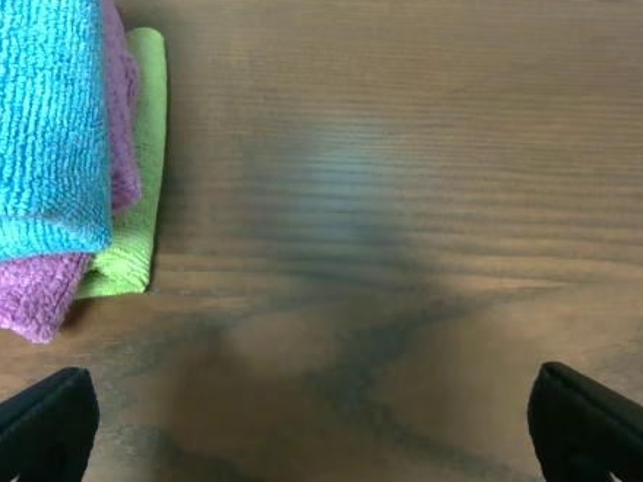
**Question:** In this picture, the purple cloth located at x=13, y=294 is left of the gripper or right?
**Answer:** left

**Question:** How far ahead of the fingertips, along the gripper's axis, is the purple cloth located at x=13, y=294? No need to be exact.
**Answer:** 5cm

